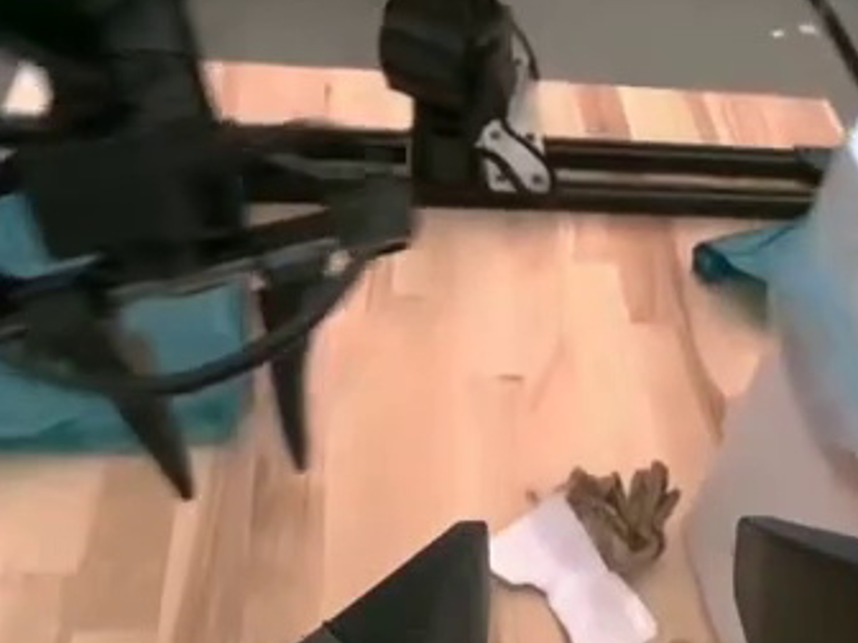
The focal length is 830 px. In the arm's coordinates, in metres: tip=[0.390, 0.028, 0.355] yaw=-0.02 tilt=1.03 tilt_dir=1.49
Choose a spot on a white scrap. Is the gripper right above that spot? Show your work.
White scrap: at (578, 585)
Where the gripper would land: below the picture
Error right in the picture: about 0.055 m
Error up in the picture: about 0.170 m
Picture right, in the arm's axes = (cos(yaw), sin(yaw)) = (cos(-0.02), sin(-0.02)) = (1.000, -0.020)
Picture up, in the arm's axes = (-sin(yaw), cos(yaw)) = (0.020, 1.000)
Move = error right * picture right + error up * picture up = 0.055 * (1.000, -0.020) + 0.170 * (0.020, 1.000) = (0.058, 0.169) m
Target = tip + move = (0.390, 0.028) + (0.058, 0.169) = (0.448, 0.197) m
Length of the move = sqrt(0.058^2 + 0.169^2) = 0.179 m
Lined up (within 0.02 m)? 0.179 >= 0.02, so no
